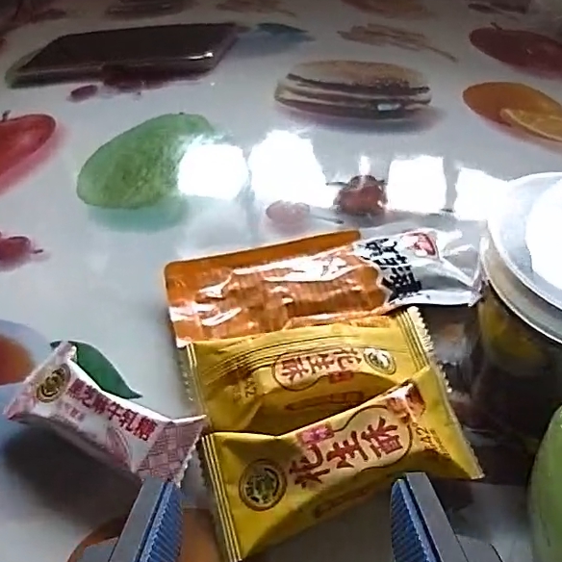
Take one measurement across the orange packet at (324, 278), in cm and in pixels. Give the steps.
Actual size ≈ 11.2 cm
Edge pixels: (167, 301), (451, 261)
Apparent size = √((451 − 167)² + (301 − 261)²) = 287 px
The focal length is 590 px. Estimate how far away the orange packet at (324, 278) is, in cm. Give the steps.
Depth = focal length × actual size ÷ apparent size = 590 × 11.2 ÷ 287 = 23.0 cm
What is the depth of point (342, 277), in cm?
22.0
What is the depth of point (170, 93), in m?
0.348
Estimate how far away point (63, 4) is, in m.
0.518
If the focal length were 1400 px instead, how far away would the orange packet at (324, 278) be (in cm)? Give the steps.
Depth = focal length × actual size ÷ apparent size = 1400 × 11.2 ÷ 287 = 54.6 cm
